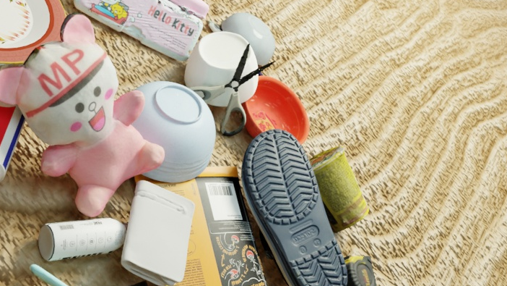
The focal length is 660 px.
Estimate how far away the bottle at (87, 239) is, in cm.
76.4
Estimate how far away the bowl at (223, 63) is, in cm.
100.7
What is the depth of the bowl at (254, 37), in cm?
113.6
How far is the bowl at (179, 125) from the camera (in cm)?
88.5
